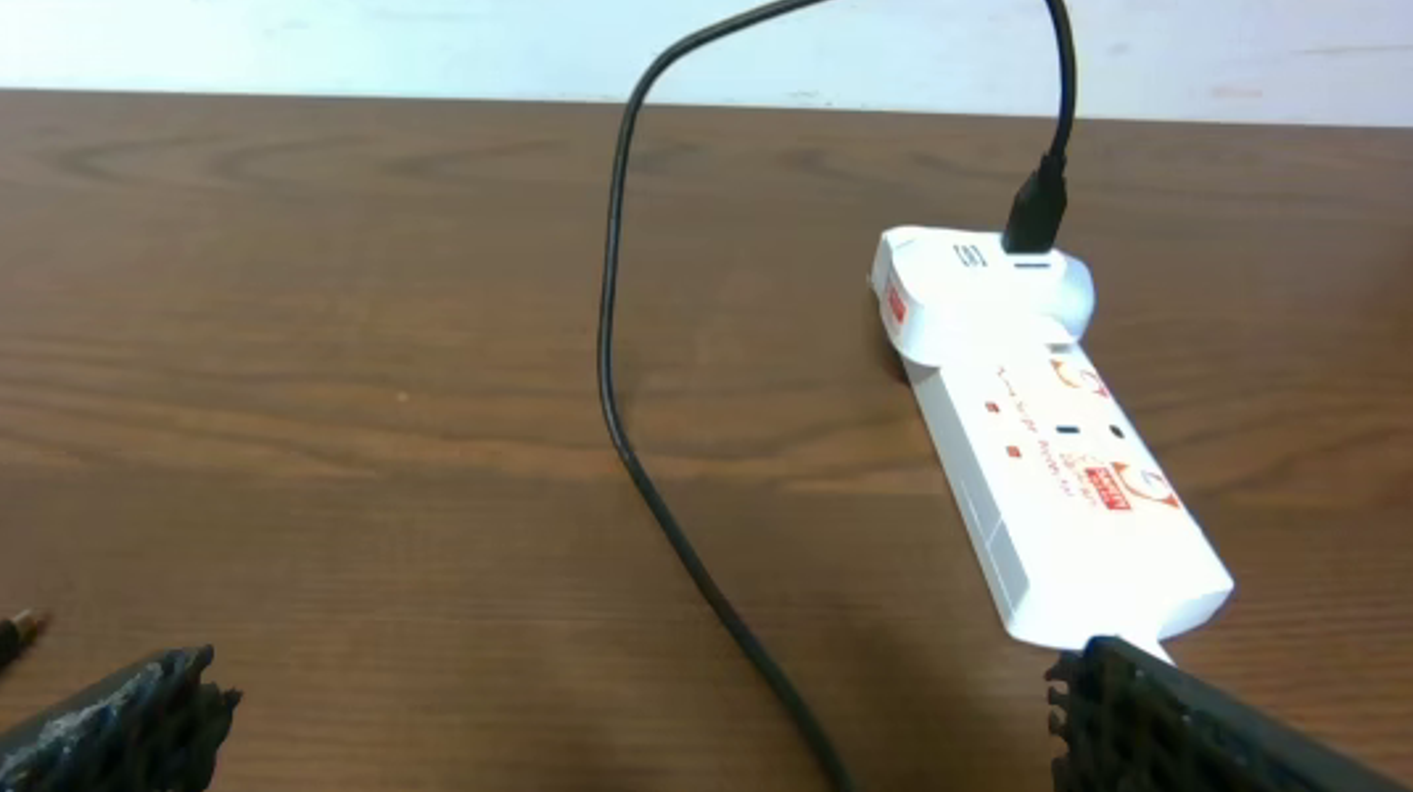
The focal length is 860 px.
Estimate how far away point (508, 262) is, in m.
0.41
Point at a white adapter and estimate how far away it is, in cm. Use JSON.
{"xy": [1100, 566], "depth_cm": 23.5}
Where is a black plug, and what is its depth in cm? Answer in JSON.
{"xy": [1041, 196], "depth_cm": 29.7}
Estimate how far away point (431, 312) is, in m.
0.38
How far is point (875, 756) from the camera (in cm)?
22.2
